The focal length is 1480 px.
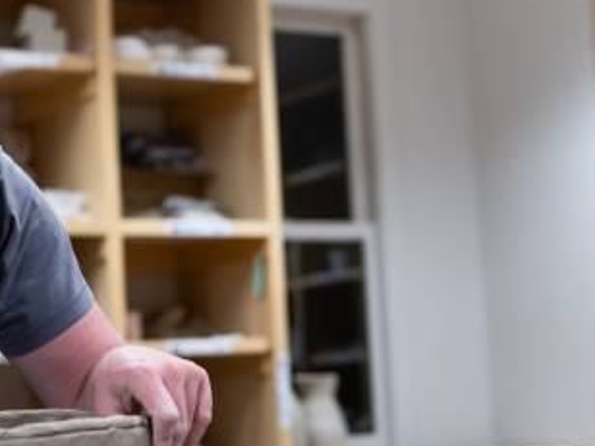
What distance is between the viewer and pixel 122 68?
413cm

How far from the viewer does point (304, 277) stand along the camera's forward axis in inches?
199

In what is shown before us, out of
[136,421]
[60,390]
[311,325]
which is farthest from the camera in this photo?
[311,325]

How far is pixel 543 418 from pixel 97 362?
11.6ft

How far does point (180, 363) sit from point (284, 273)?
316 cm

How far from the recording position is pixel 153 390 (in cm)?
149

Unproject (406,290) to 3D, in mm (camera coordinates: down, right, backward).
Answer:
(237, 381, -5178)

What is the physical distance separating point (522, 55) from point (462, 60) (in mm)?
302

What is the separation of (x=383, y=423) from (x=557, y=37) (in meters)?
1.44

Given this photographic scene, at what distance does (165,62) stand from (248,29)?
35 centimetres

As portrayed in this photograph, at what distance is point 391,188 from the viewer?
517 cm

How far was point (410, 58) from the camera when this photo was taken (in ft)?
17.4

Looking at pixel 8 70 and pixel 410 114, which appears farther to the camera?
pixel 410 114

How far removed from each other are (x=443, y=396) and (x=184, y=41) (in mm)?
1620

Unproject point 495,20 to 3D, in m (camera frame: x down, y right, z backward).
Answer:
(-0.72, 0.70, -5.31)

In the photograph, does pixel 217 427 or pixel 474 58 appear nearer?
pixel 217 427

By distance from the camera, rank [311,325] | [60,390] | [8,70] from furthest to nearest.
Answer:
[311,325]
[8,70]
[60,390]

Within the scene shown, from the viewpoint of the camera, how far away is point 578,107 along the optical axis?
495cm

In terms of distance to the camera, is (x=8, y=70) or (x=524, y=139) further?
(x=524, y=139)

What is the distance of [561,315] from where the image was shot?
503 cm

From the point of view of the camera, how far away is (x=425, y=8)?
5.35 metres

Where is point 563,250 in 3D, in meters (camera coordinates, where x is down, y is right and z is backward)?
(0.09, 0.89, -5.02)

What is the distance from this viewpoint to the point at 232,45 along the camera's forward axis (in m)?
4.53
